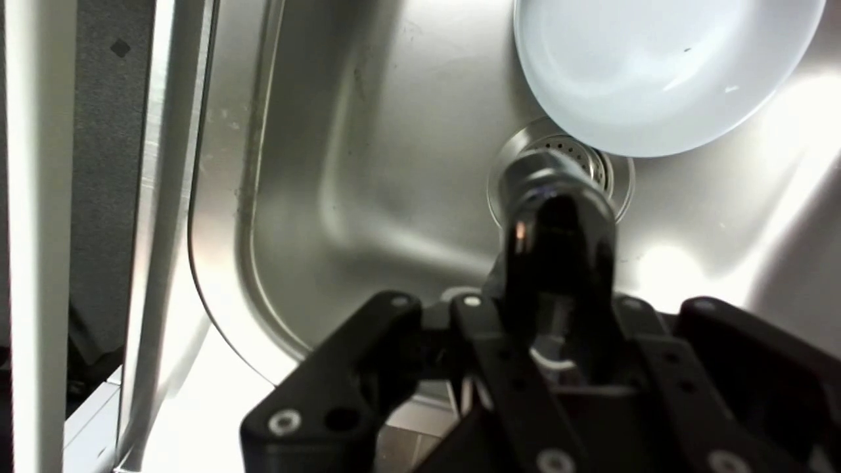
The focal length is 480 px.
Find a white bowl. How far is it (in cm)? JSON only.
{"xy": [652, 73], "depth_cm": 36.0}
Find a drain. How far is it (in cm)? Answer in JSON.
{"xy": [608, 168], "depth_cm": 40.5}
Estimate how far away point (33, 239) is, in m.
0.184
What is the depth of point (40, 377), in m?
0.211
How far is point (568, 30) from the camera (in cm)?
34.6
